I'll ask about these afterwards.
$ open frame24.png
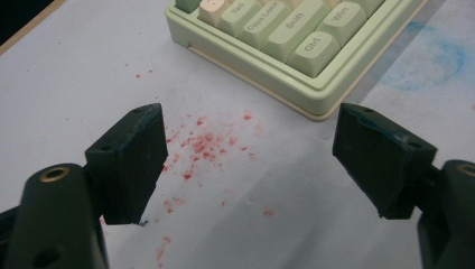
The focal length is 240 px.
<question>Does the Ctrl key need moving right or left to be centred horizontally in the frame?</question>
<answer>left</answer>
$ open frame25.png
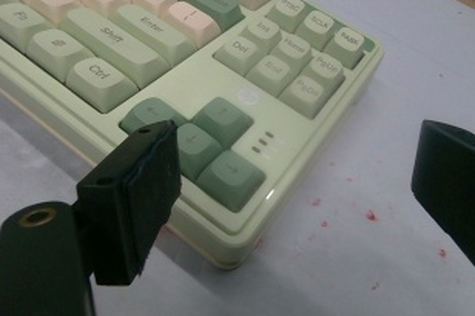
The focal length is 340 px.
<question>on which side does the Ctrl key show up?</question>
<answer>left</answer>
